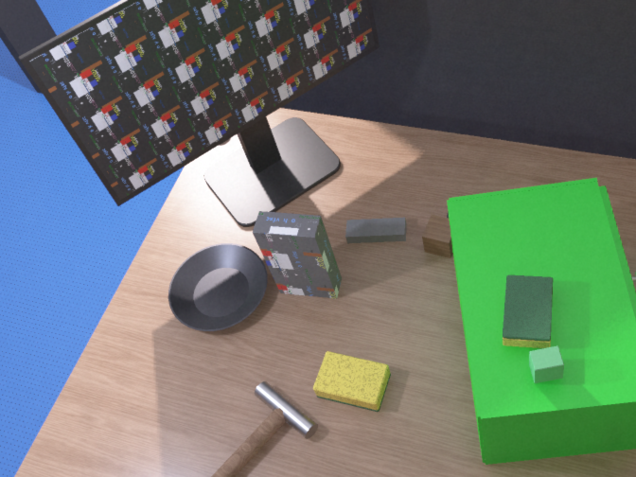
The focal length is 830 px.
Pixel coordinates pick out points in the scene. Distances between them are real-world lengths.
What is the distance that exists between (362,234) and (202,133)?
1.026 ft

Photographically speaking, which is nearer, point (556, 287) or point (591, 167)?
point (556, 287)

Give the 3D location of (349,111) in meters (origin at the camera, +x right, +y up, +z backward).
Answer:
(0.070, 0.282, -1.830)

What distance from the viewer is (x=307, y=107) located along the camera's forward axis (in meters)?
1.873

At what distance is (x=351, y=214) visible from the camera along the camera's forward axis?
1.440m

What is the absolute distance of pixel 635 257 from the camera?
128.0 centimetres

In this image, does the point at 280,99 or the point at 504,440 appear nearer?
the point at 504,440

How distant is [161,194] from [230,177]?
130.0 centimetres

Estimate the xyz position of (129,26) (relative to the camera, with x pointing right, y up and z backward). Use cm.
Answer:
(-26.2, 29.4, -116.6)

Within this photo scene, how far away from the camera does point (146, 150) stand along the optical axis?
52.25 inches

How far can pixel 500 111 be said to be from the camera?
165.9 centimetres

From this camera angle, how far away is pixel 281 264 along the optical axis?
4.245 feet

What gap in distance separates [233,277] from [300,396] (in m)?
0.254

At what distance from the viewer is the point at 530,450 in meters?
1.106

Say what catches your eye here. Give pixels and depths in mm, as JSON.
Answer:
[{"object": "hammer", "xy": [268, 429], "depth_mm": 1219}, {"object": "block", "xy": [546, 364], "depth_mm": 992}, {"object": "monitor", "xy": [202, 92], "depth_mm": 1312}, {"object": "sponge", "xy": [352, 380], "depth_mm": 1226}]

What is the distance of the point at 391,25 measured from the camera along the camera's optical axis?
61.82 inches

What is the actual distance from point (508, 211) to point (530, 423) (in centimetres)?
30.8
